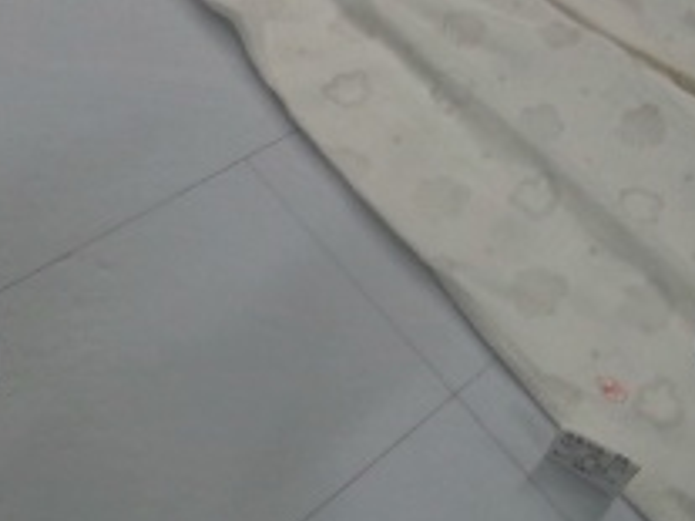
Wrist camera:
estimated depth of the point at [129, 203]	20.3 cm.
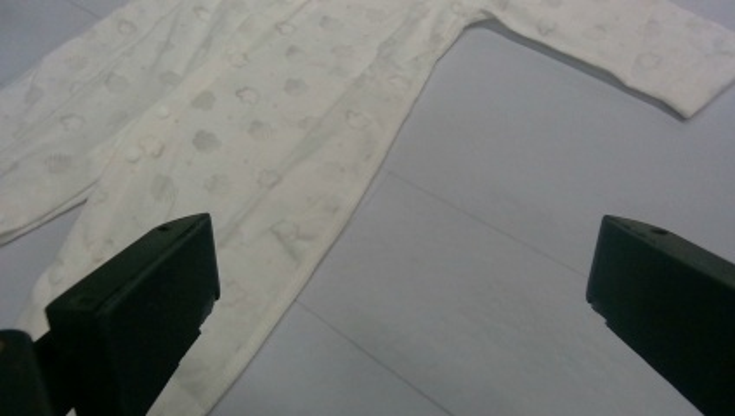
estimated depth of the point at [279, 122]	24.9 cm.
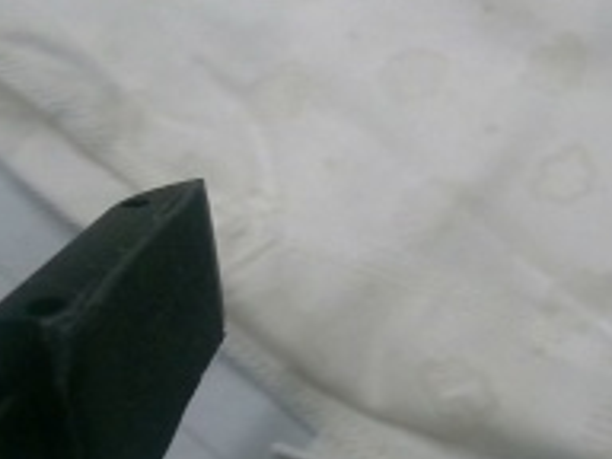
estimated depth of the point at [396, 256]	15.7 cm.
